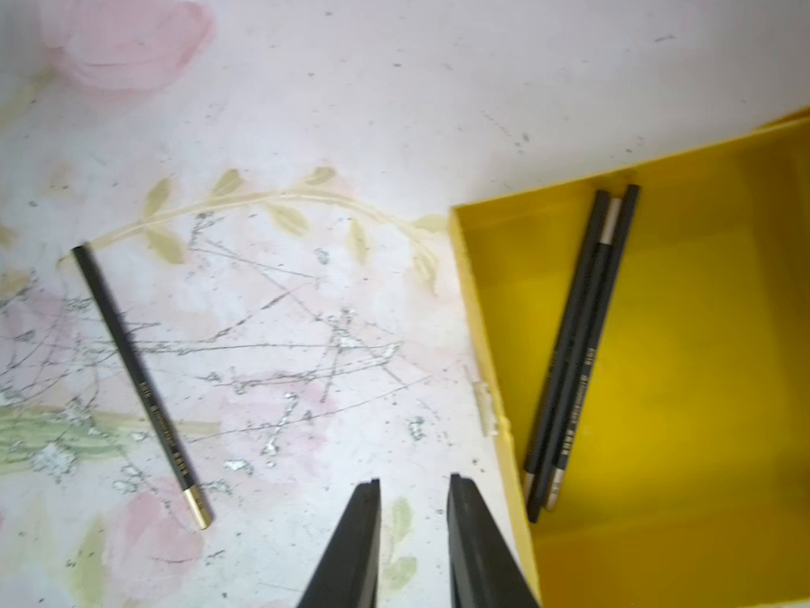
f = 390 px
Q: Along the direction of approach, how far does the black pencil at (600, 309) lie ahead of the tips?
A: 0.128 metres in the pointing direction.
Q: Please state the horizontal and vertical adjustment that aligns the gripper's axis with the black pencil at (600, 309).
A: Move the gripper 0.105 metres right and 0.025 metres down.
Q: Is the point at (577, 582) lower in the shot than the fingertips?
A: Yes.
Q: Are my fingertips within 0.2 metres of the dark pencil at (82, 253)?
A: no
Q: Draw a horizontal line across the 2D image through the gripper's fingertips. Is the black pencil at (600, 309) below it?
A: No.
